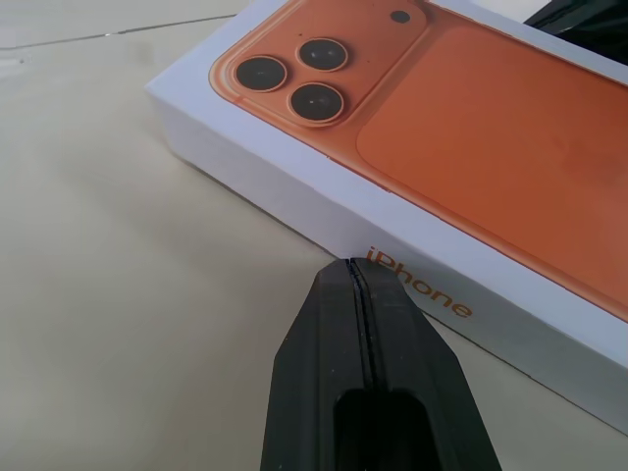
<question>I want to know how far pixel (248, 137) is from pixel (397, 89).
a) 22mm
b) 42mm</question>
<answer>b</answer>
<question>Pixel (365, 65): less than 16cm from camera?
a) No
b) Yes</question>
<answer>b</answer>
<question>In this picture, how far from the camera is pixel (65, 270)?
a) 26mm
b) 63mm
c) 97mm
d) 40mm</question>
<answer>c</answer>
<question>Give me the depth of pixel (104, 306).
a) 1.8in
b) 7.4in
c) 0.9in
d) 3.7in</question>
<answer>d</answer>
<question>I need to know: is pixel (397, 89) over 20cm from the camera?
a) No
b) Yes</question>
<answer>a</answer>
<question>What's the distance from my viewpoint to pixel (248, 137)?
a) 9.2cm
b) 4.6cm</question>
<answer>a</answer>
